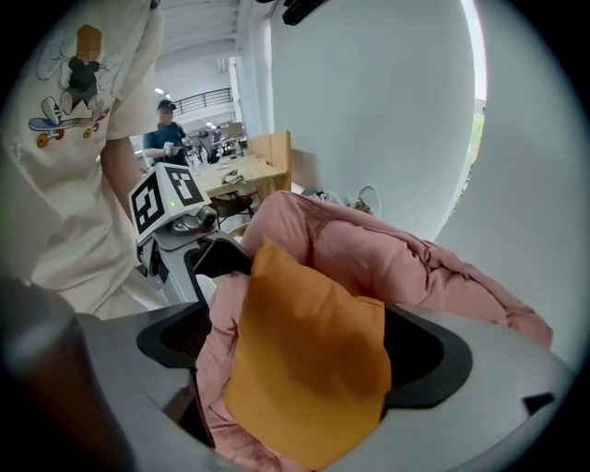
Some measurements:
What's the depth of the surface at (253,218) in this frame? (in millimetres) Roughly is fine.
273 millimetres.

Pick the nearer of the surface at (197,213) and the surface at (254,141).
The surface at (197,213).

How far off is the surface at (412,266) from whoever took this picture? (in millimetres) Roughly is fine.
154 millimetres.

